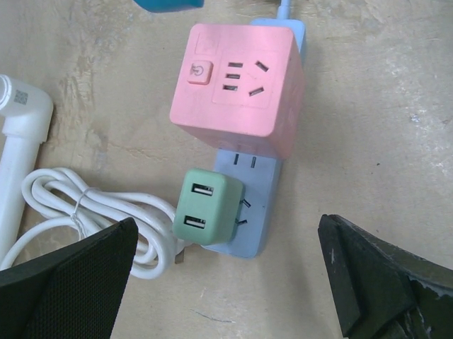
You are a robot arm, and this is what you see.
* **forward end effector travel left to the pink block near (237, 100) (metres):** 0.049
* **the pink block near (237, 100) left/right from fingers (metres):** 0.002 to the right
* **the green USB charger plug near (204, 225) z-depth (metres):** 0.164
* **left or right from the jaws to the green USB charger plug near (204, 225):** left
